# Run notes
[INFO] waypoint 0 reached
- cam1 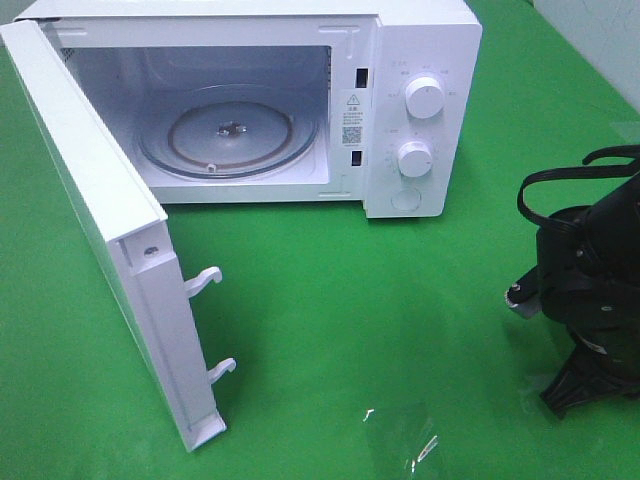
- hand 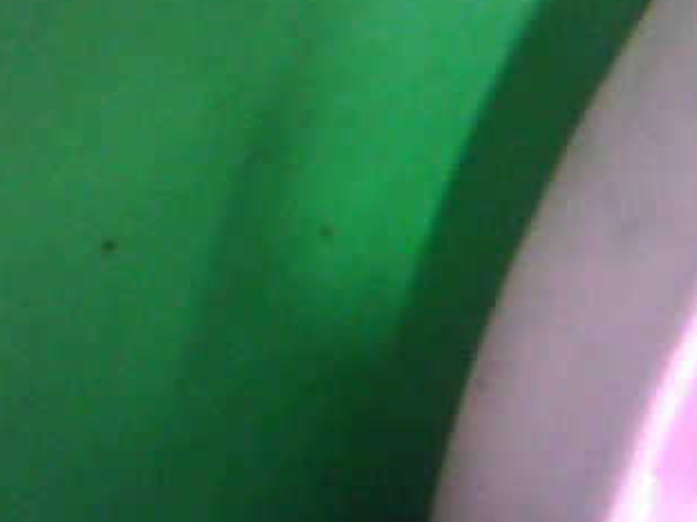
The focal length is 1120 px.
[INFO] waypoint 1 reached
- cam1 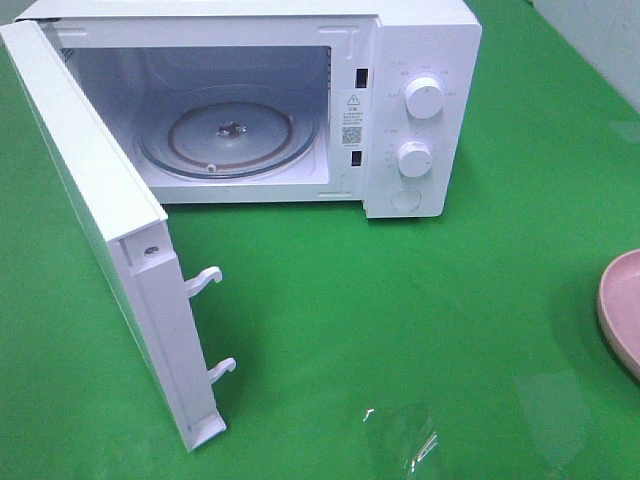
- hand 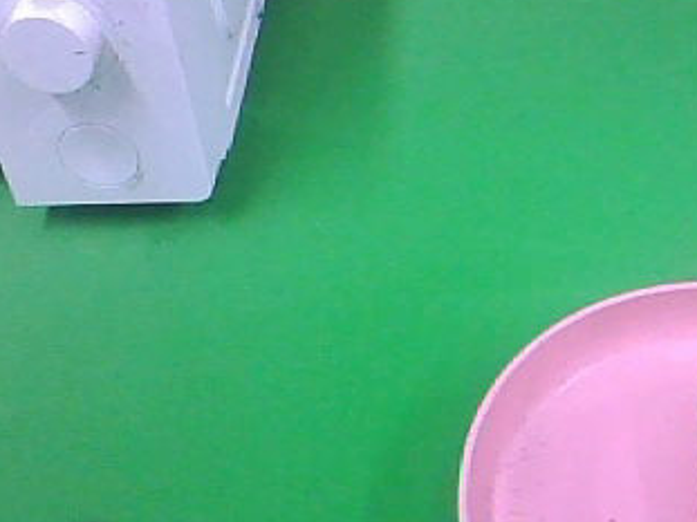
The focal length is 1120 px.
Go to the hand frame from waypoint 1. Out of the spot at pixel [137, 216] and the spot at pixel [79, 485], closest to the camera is the spot at pixel [79, 485].
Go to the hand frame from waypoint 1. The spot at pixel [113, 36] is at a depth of 0.470 m.
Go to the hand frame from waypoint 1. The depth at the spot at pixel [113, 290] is 0.509 m.
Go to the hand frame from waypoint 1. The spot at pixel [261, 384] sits 0.460 m from the camera.
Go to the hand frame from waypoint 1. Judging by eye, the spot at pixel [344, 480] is 0.421 m from the camera.
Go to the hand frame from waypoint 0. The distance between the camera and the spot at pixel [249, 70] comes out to 0.086 m.
